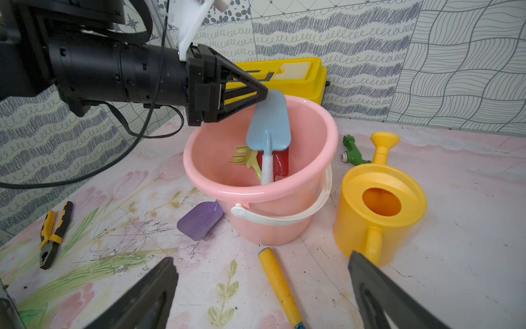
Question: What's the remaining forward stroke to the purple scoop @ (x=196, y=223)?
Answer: 220 mm

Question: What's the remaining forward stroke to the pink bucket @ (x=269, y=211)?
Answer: 105 mm

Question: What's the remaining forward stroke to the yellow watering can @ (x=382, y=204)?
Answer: 137 mm

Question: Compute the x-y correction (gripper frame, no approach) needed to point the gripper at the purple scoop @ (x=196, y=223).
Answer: left by 134 mm; down by 187 mm

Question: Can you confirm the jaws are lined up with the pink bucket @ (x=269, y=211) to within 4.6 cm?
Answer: no

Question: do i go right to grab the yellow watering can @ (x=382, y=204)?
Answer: yes

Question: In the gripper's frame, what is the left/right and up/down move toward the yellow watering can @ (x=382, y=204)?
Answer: right by 164 mm; down by 74 mm

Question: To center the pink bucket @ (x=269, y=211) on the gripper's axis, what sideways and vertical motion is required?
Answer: right by 9 mm; down by 58 mm

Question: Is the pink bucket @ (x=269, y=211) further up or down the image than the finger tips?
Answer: up

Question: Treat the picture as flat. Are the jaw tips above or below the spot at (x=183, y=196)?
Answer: below

